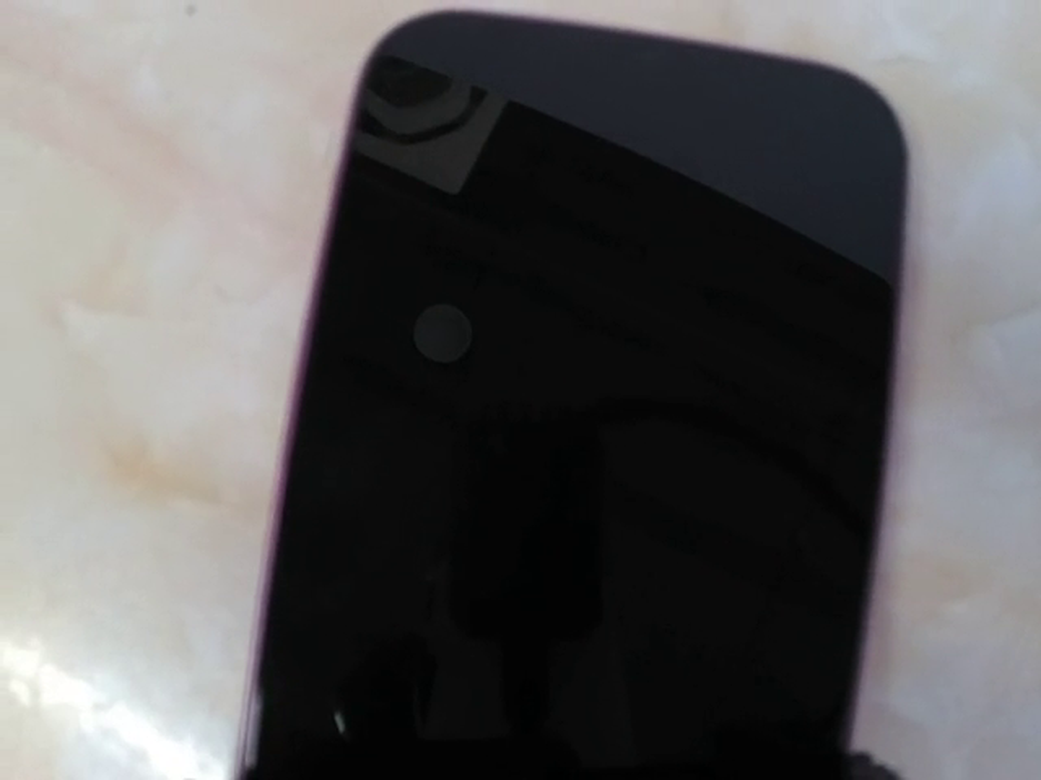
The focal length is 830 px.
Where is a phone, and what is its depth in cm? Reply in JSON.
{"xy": [579, 520], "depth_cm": 9.3}
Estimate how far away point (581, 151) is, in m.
0.101
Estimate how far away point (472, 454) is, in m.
0.095
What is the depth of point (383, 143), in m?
0.103
